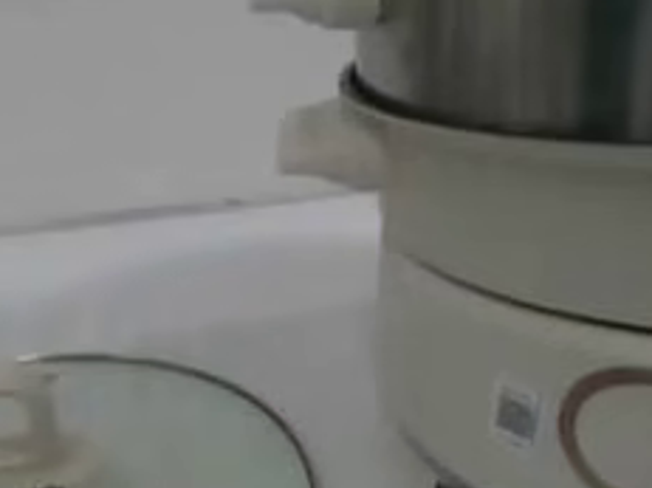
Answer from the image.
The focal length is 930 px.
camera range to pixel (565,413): 0.306 meters
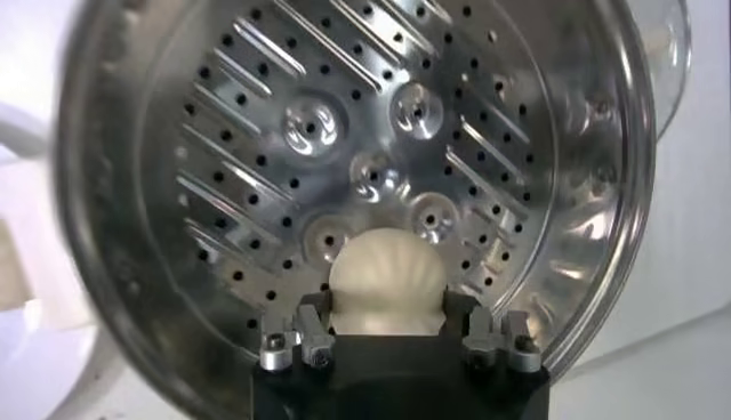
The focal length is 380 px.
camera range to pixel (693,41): 0.465 meters
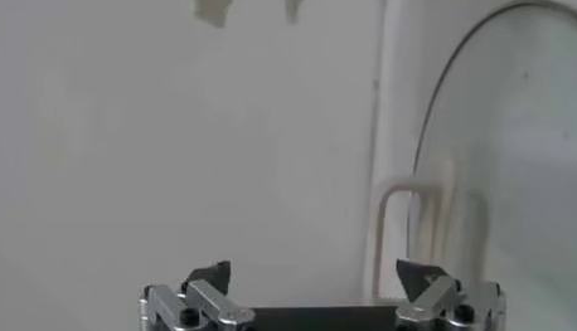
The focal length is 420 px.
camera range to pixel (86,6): 0.617 meters
